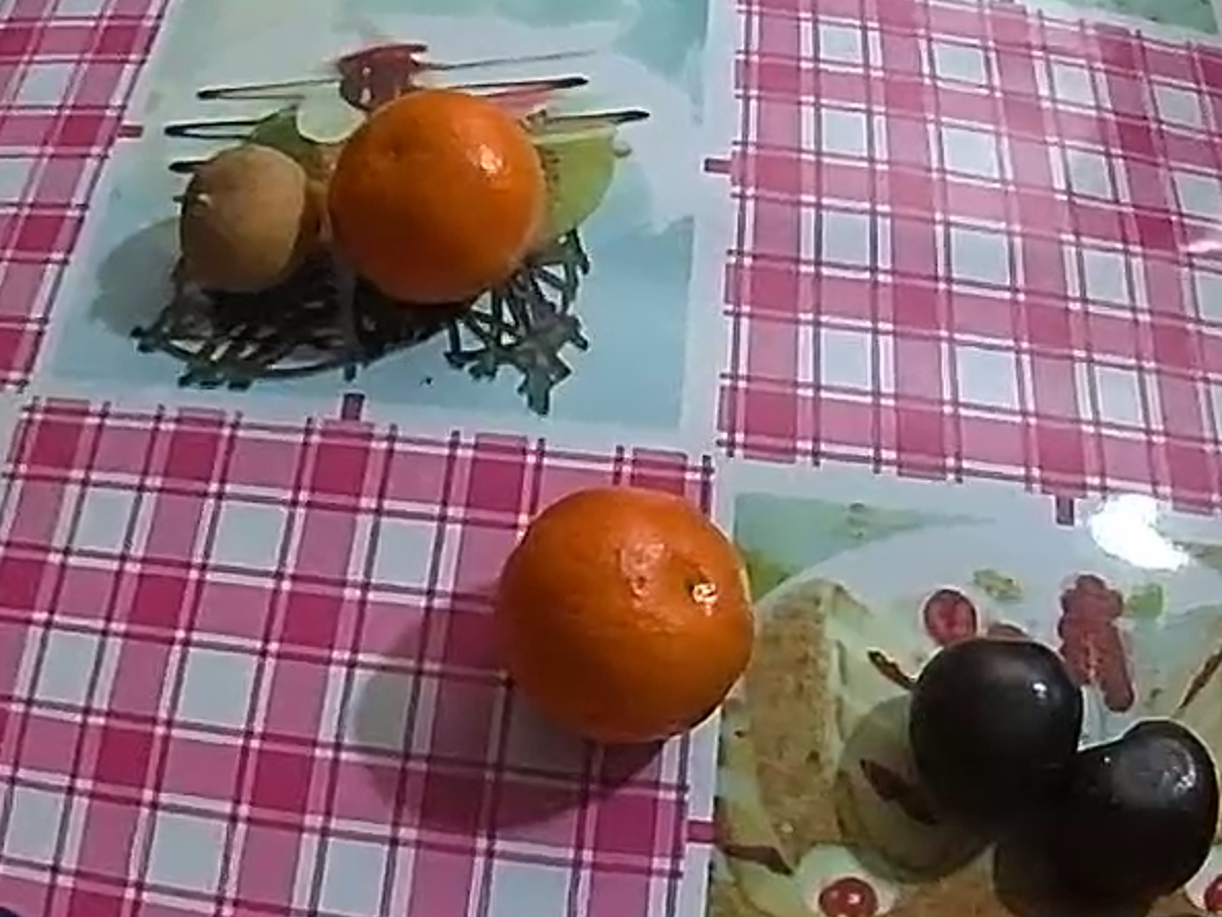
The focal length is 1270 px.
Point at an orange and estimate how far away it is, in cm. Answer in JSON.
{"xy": [621, 586], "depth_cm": 16.8}
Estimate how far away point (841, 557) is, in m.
0.20
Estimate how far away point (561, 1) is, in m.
0.25
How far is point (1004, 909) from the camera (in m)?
0.18
